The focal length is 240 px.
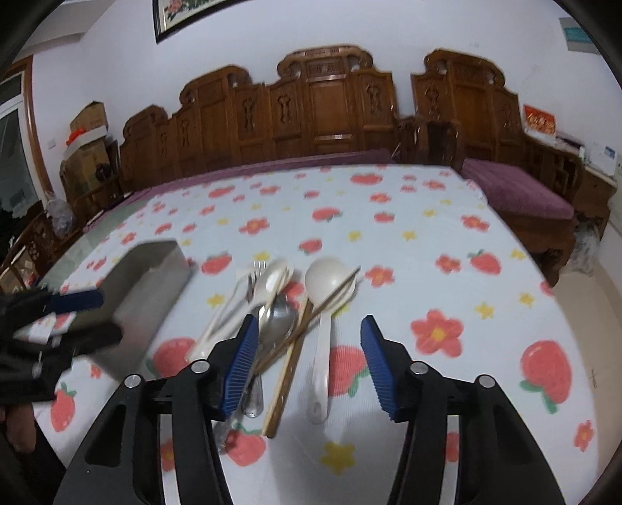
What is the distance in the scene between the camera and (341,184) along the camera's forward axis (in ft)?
1.69

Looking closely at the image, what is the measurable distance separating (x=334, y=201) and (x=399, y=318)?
289mm

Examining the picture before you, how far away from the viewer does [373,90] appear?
3.211 ft

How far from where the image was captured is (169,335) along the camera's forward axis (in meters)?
0.24

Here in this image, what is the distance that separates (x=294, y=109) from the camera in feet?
3.64

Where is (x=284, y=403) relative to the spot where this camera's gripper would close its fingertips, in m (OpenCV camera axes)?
(-0.022, 0.078, 0.040)

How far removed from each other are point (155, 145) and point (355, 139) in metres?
1.40

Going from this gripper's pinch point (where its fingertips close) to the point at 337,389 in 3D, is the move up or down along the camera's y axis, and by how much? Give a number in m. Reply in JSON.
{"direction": "down", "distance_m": 0.068}

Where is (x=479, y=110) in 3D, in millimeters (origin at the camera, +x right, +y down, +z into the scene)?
(929, -830, 857)

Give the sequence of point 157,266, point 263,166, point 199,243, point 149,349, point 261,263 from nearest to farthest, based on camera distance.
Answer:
1. point 149,349
2. point 261,263
3. point 157,266
4. point 199,243
5. point 263,166

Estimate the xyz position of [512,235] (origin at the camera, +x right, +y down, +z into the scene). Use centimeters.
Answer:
(34.0, -4.4, 29.1)

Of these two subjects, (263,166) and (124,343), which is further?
(263,166)

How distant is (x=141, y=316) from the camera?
221mm

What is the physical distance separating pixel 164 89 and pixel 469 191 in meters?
1.89

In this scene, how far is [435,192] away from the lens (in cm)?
43.7

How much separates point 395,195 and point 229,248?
32.6 cm

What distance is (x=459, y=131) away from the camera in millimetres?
546

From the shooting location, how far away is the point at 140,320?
0.718ft

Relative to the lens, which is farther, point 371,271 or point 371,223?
point 371,223

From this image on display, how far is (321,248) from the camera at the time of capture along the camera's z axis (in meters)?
0.33

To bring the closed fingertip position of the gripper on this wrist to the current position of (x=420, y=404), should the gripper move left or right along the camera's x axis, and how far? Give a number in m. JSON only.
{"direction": "right", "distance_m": 0.031}

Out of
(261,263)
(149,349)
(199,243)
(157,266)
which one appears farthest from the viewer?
(199,243)

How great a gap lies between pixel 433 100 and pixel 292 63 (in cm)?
78.5

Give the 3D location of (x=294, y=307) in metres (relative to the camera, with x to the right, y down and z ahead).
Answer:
(-0.017, 0.049, 0.254)

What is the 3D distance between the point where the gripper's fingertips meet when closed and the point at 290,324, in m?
0.09

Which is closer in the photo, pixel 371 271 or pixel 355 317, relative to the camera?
pixel 355 317

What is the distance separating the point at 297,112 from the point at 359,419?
1342 mm
